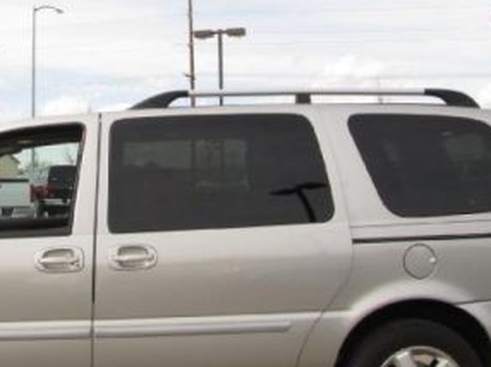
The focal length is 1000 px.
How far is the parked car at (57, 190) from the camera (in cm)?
522.7
